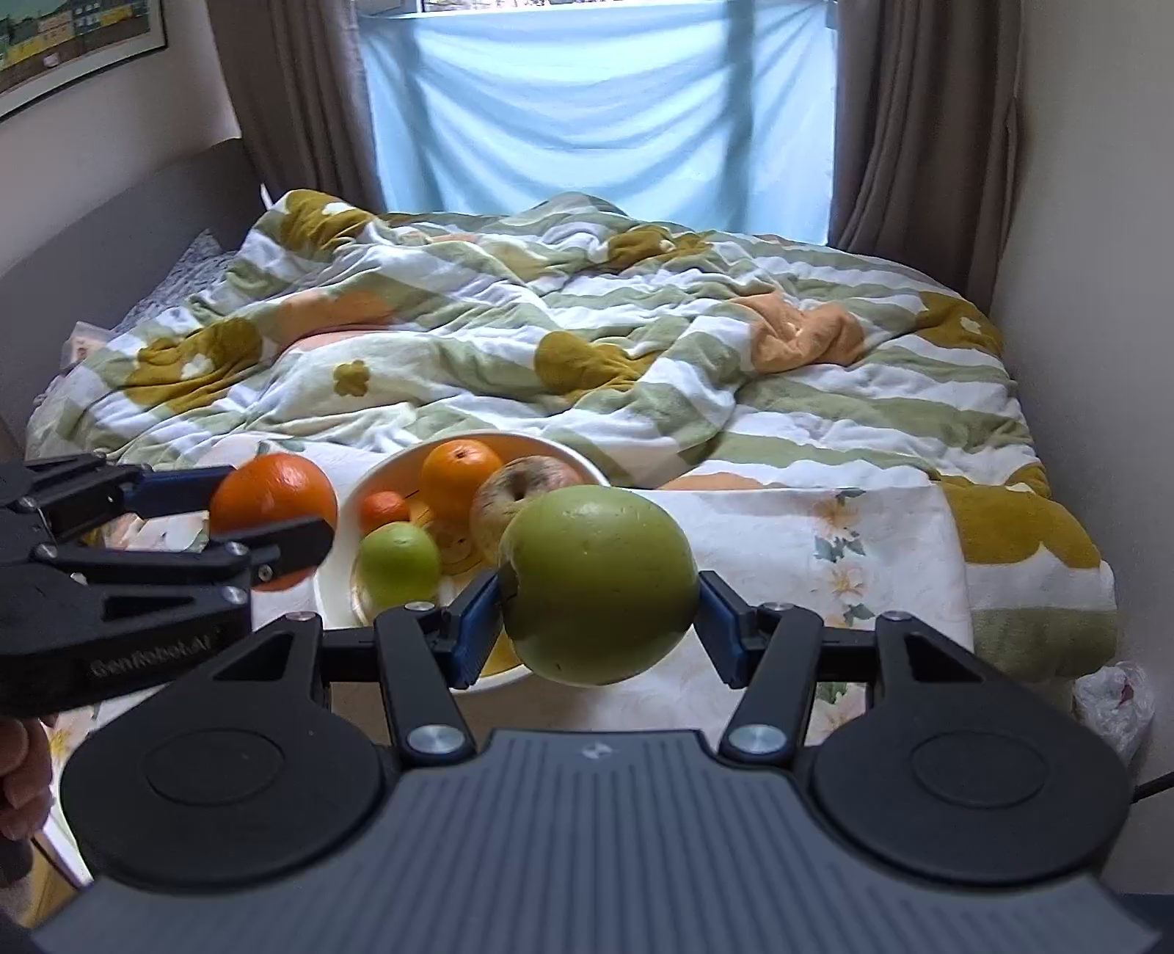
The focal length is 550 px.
[request] Looking from the camera, where would a wedge on the big green apple at <600, 584> stop it from drifting sideways into the small green apple at <398, 562>, left or right?
[reply] Left.
[request] Hit the floral cloth at <808, 544> from its right side, as seen in the image: would it move toward the picture's middle?
[reply] Yes.
[request] Sorting the big green apple at <600, 584> and the small green apple at <398, 562> by pixel x in ascending order, which comes first, the big green apple at <600, 584> or the small green apple at <398, 562>?
[reply] The small green apple.
[request] If this photo were mirrored left to right, would the tiny mandarin at <386, 511> end up on the left half?
[reply] No.
